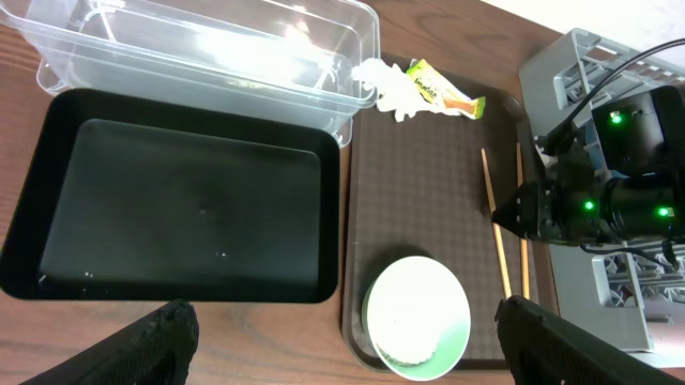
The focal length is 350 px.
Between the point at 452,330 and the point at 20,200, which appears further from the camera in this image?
the point at 452,330

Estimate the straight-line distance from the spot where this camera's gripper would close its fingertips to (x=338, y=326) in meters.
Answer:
0.295

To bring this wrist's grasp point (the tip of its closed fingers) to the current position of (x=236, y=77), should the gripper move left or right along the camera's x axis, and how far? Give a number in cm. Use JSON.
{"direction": "left", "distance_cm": 9.5}

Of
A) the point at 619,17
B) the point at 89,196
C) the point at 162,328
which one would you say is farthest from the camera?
the point at 619,17

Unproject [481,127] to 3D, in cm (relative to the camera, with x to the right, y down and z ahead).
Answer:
(20.8, -10.0, 53.0)

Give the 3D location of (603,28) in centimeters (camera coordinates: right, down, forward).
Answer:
(51.5, -32.9, 68.6)

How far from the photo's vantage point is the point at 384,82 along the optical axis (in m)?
0.449

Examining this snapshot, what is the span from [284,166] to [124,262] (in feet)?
0.604

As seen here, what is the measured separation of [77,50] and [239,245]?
0.217 meters

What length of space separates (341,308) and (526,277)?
0.875 ft

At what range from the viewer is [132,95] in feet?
1.111

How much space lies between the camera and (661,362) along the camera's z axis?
47.0cm

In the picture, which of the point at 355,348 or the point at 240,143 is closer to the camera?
the point at 355,348

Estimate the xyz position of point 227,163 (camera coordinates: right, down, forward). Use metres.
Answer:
(-0.129, -0.033, 0.381)

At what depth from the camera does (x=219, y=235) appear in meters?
0.355

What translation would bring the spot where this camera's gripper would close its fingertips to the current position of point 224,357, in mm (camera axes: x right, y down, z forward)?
(-113, 121, 230)

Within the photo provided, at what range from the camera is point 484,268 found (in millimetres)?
452

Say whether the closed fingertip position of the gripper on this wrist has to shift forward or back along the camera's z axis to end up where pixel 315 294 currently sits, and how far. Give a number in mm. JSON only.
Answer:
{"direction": "forward", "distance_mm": 269}

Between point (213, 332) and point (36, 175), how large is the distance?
20.4cm

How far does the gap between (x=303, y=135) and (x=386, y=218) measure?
0.465 feet

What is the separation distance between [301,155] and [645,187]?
331 millimetres

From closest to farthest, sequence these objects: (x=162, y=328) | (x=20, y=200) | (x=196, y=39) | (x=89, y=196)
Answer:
1. (x=162, y=328)
2. (x=20, y=200)
3. (x=89, y=196)
4. (x=196, y=39)

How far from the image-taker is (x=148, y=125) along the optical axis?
0.362 meters

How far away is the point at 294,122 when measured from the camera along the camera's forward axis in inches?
15.09

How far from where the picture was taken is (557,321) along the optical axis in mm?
75

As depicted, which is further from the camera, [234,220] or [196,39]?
[196,39]

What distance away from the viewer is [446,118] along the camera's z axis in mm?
513
